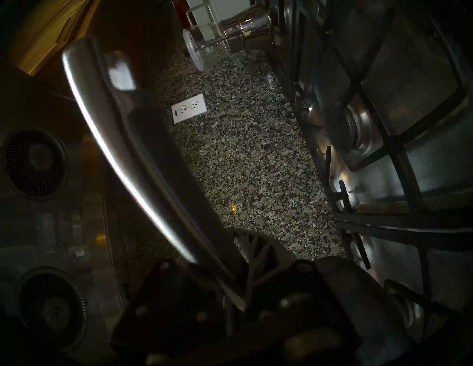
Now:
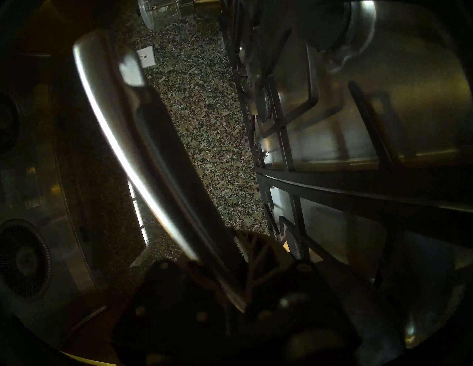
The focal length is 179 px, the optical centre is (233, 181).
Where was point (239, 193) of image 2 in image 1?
[311, 248]
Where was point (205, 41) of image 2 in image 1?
[255, 82]
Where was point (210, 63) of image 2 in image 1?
[263, 103]
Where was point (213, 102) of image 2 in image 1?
[270, 142]
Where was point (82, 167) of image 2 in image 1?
[132, 217]
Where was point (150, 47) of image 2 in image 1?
[200, 95]
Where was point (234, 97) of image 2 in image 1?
[294, 134]
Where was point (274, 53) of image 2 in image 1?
[370, 49]
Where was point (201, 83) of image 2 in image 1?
[255, 124]
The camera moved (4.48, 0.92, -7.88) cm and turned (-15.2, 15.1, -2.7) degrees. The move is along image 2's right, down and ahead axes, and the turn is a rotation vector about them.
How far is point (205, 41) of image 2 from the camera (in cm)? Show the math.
Same point in image 1: (255, 82)
Lens distortion: too large to triangulate
Depth ≈ 50.7 cm
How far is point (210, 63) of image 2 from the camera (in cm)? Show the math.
Same point in image 1: (263, 103)
Lens distortion: too large to triangulate
Depth ≈ 51.4 cm
